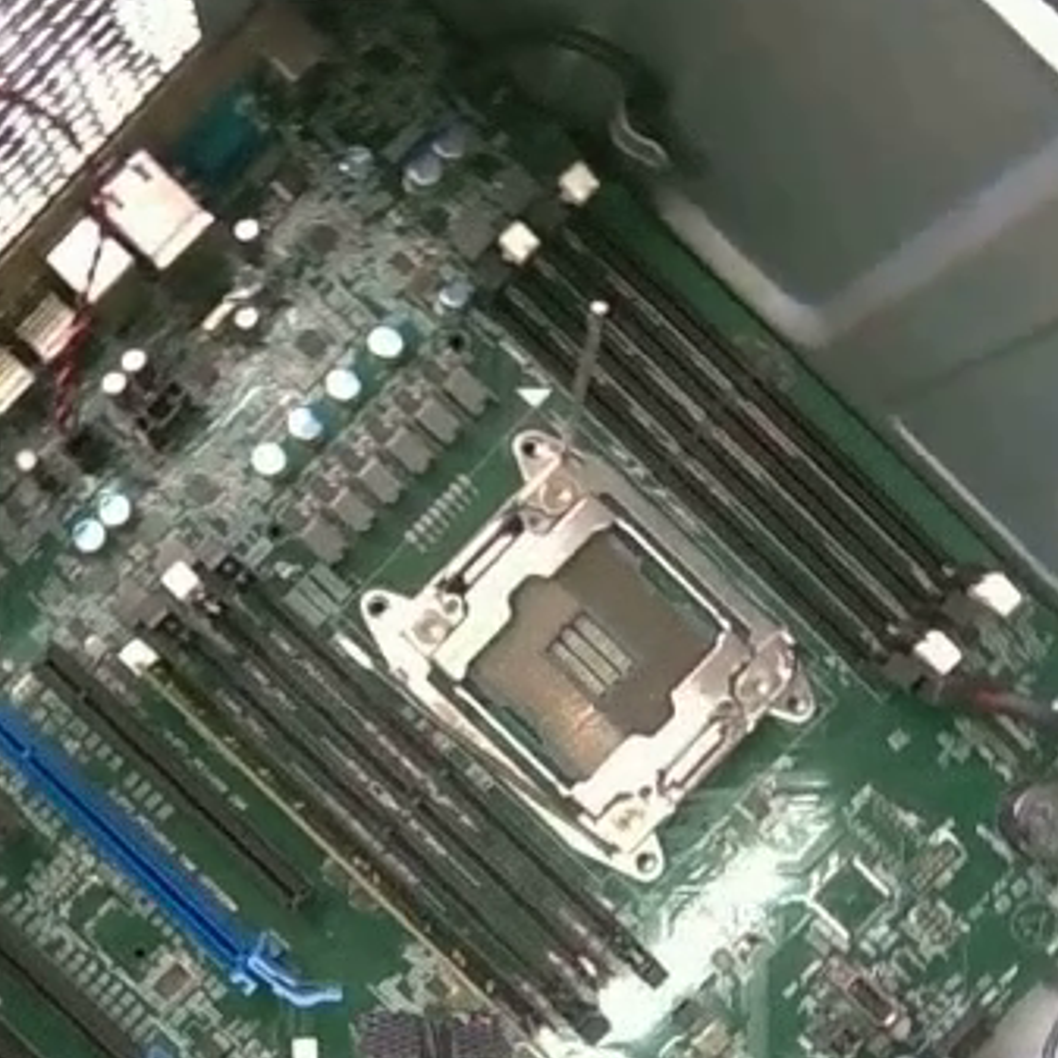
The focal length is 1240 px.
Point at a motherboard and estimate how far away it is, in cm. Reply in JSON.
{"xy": [428, 623], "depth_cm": 31.1}
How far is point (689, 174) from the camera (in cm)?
29.5
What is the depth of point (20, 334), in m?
0.300
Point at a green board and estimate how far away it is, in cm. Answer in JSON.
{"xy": [839, 846], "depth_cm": 31.8}
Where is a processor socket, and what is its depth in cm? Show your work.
Position in the image: (594, 657)
Opposite edges: (471, 541), (711, 767)
Span in pixels = sqrt((711 - 471)^2 + (767 - 541)^2) = 330 px
Physical span ≈ 8.3 cm
Depth = focal length * physical span / span in pixels = 1240 * 8.3 / 330 = 31.2 cm
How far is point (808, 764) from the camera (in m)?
0.317
